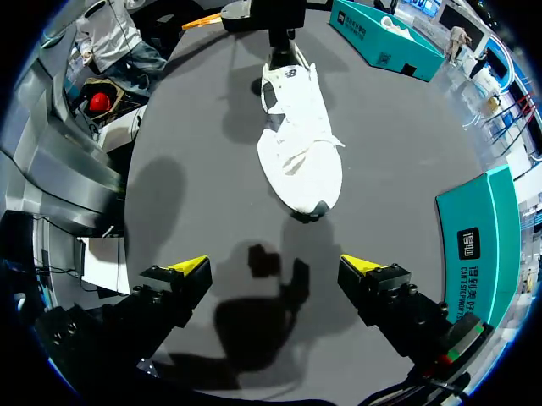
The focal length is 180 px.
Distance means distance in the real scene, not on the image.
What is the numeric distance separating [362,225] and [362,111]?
23.4cm

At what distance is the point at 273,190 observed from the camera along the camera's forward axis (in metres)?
0.27

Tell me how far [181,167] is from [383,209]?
1.140 feet

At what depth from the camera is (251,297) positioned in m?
0.22

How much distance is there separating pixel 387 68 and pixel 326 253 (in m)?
0.55

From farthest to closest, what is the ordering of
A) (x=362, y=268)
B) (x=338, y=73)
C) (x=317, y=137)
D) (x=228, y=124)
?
(x=338, y=73) → (x=228, y=124) → (x=317, y=137) → (x=362, y=268)

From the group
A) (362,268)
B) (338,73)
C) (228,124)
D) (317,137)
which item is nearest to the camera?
(362,268)

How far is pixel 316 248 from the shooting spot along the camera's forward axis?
24.1cm

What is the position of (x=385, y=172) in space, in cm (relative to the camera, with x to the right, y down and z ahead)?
(19.9, -3.9, 27.1)

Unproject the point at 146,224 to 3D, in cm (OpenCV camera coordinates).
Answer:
(-22.2, 5.1, 25.4)

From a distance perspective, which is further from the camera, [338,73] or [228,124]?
[338,73]

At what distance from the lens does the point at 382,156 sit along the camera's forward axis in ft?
0.92

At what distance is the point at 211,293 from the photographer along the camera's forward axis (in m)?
0.23

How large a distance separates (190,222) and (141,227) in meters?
0.10

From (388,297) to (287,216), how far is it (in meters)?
0.20

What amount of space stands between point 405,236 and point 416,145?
0.21 metres

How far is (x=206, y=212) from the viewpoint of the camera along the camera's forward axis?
0.848ft

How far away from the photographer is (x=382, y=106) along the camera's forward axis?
316 mm

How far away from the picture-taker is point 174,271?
2.91 inches

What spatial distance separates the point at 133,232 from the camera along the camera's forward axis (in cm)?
25.0

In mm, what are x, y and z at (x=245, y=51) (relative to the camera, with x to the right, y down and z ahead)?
(-78, -404, 380)

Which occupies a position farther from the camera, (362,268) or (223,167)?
(223,167)
